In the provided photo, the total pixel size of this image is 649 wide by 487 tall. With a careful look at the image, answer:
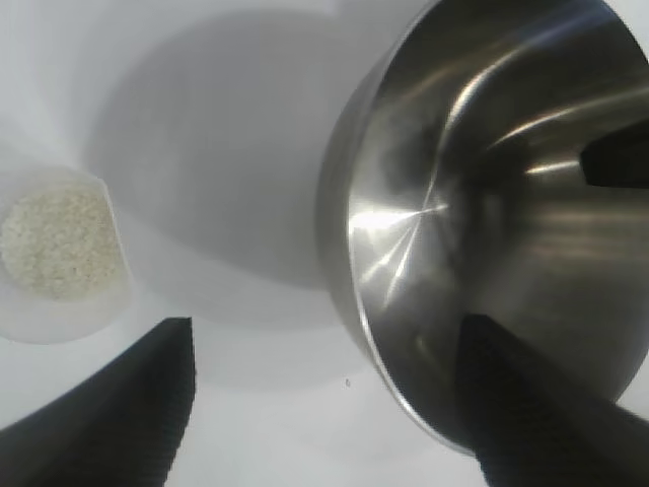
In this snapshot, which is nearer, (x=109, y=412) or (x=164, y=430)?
(x=109, y=412)

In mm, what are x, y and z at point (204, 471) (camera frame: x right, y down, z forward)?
(-75, 143, 312)

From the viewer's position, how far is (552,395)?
0.278 ft

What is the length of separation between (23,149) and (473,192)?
0.795 ft

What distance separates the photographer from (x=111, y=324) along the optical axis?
0.962ft

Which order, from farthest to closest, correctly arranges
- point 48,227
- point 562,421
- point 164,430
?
point 48,227 > point 164,430 > point 562,421

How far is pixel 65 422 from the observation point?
0.252 feet

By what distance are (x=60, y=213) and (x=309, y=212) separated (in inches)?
5.45

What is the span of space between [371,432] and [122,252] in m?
0.20

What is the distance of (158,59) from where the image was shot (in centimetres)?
29.7

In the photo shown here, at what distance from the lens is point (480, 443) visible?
109 millimetres

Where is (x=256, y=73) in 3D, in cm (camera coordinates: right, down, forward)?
(-4.5, -9.4, 31.6)

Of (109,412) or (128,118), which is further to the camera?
(128,118)

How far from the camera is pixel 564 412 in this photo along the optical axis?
0.08 meters

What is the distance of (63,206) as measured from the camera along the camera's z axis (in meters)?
0.28

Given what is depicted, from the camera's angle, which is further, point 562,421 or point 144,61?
point 144,61

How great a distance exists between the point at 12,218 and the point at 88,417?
22.9 cm

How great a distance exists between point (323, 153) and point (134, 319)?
0.15 m

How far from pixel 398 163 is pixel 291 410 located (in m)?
0.17

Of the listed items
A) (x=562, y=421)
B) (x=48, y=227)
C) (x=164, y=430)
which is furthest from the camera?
(x=48, y=227)

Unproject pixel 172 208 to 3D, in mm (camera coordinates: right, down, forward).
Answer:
(-91, -12, 301)

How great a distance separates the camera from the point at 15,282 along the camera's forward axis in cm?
27.5

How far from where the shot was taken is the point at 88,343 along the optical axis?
0.29 metres
